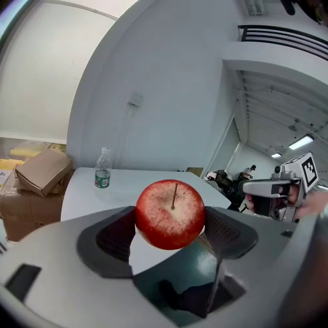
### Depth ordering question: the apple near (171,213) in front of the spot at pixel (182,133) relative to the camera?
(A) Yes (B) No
(A) Yes

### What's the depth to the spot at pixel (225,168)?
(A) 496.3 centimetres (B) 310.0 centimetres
(A) 496.3 centimetres

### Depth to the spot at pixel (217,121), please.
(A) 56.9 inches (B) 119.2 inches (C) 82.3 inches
(A) 56.9 inches

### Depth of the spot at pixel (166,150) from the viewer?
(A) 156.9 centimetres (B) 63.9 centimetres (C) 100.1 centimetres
(C) 100.1 centimetres

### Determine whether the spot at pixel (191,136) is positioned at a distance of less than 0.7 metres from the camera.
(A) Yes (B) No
(B) No

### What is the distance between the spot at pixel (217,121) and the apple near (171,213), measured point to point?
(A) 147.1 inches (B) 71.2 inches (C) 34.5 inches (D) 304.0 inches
(B) 71.2 inches

